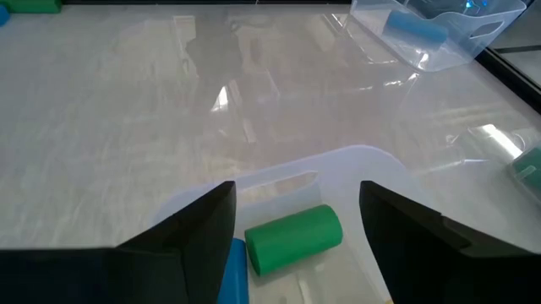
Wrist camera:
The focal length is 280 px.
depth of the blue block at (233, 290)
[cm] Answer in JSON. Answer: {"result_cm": 15.1}
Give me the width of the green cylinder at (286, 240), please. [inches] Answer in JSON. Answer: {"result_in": 1.1}
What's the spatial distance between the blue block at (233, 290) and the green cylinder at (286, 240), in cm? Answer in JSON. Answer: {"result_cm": 4.2}
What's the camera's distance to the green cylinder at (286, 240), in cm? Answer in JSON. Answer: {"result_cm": 17.3}
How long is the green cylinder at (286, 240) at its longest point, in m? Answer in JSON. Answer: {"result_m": 0.063}
